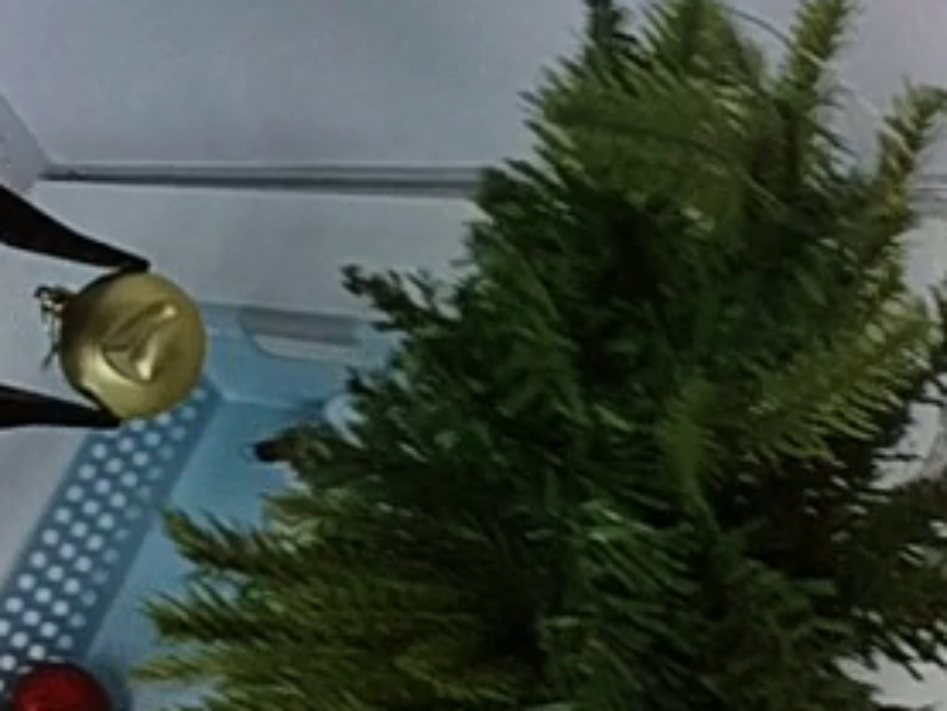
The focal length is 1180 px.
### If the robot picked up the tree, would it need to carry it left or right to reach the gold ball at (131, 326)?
Left.

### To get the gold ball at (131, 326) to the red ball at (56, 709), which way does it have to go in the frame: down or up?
Down.

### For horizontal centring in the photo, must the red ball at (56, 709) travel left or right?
Right.

